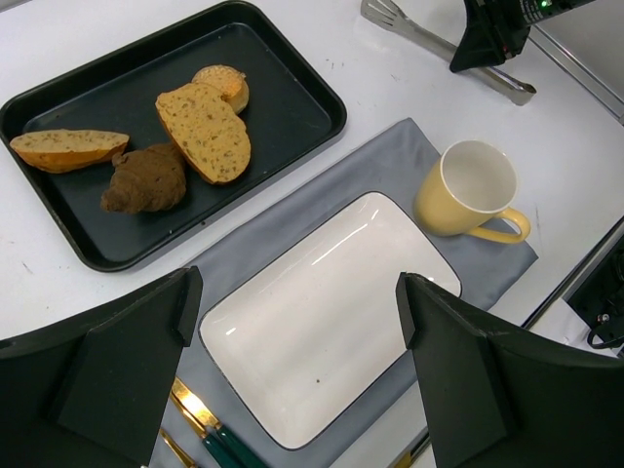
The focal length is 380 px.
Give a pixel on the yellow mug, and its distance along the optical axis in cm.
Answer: 468,190, 42.2 centimeters
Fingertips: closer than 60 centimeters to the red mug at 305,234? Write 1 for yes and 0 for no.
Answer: can't see any red mug
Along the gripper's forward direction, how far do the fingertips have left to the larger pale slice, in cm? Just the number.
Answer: 26.8
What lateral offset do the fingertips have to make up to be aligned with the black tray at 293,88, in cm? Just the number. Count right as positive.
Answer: -2.1
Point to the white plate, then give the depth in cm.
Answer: 331,293, 40.1 centimeters
